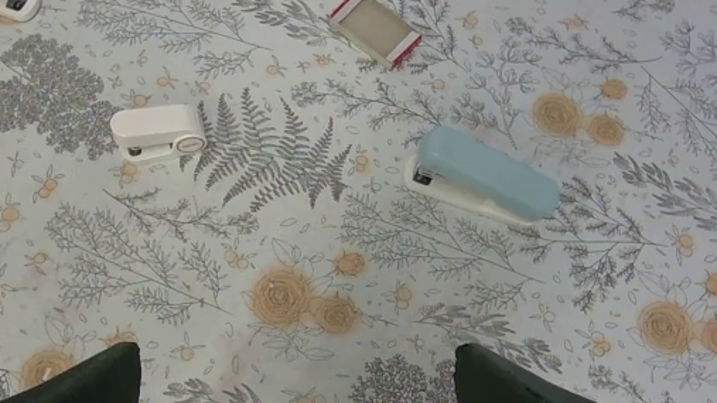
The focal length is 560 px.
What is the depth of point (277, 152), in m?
0.430
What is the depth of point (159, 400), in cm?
38.3
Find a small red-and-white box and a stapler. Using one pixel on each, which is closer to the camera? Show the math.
Small red-and-white box: at (361, 19), depth ≈ 45.7 cm
Stapler: at (456, 170), depth ≈ 37.5 cm
Compare the depths: 37.5 < 45.7
Answer: stapler
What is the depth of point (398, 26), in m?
0.455
